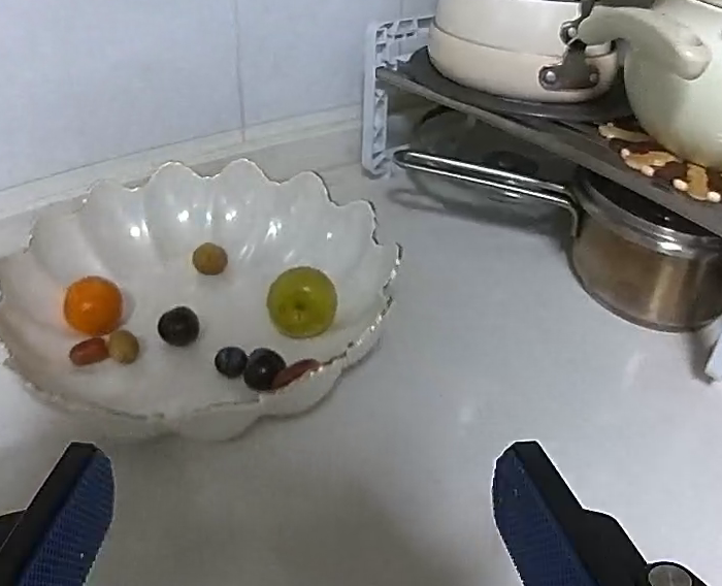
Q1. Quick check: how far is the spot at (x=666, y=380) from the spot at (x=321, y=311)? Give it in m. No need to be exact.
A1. approx 0.26 m

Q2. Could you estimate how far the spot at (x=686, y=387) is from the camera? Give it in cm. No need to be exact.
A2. Looks like 42 cm.

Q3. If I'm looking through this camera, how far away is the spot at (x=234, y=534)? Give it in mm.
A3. Close to 323 mm.

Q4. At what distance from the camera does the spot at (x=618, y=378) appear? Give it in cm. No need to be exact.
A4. I'd estimate 43 cm.

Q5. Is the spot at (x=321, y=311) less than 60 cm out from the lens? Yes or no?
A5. yes

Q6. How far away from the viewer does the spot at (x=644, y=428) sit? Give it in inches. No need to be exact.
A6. Maybe 15 in.

